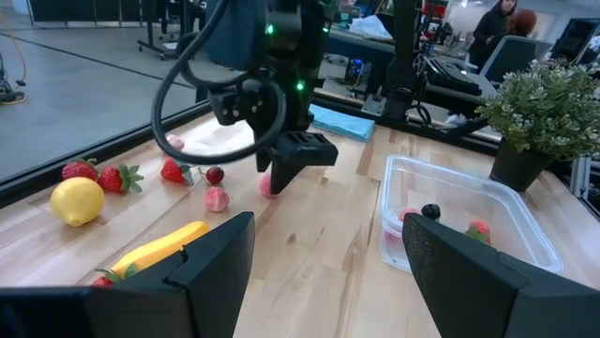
Query: Can you estimate how far the spot at pixel [430, 259] is from the spot at pixel [386, 87]?
a: 686 mm
b: 1081 mm
Result: a
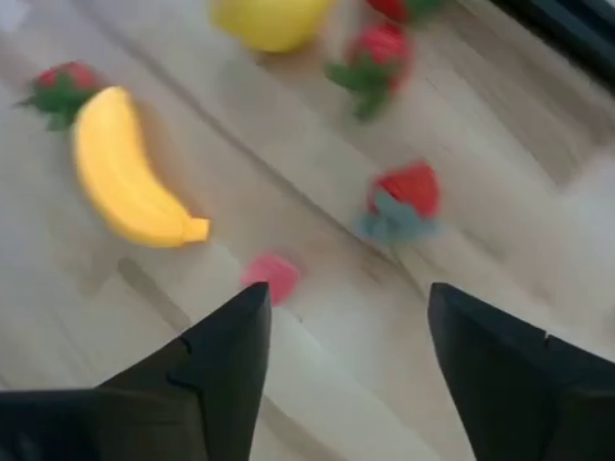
Query: Can you estimate how far the spot at pixel [481, 142] is from the spot at pixel [328, 76]?
a: 86 mm
b: 44 mm
c: 170 mm
Result: a
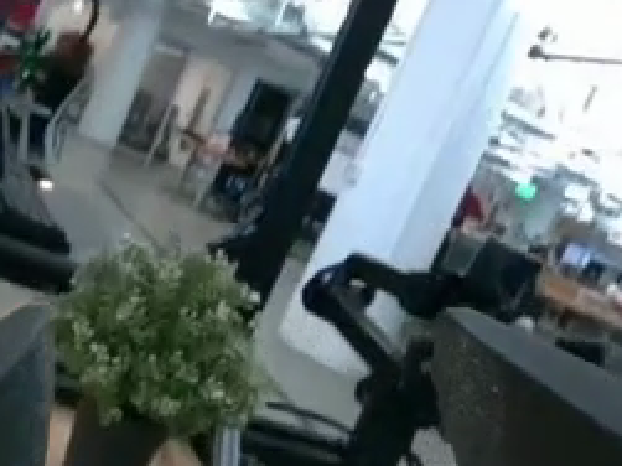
Query: Can you estimate how far the spot at pixel [301, 18] is from the spot at pixel [343, 211]?
a: 771 mm
b: 1364 mm
c: 2413 mm
Result: b
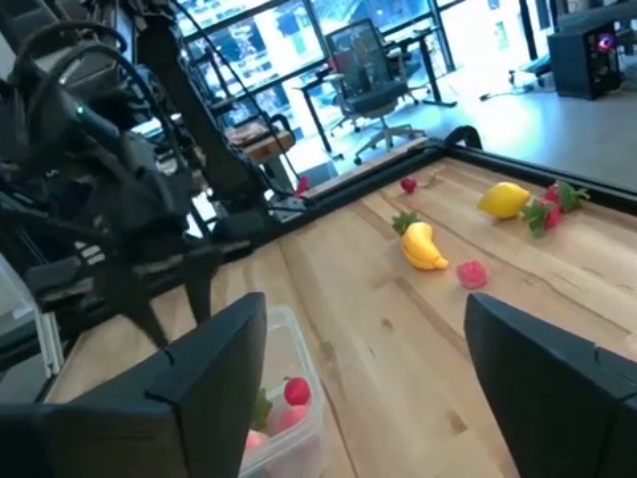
Query: Can you estimate how far the spot at pixel [343, 432] is from the spot at pixel [132, 260]?
a: 216 mm
b: 123 mm
c: 70 mm
d: 377 mm
Result: a
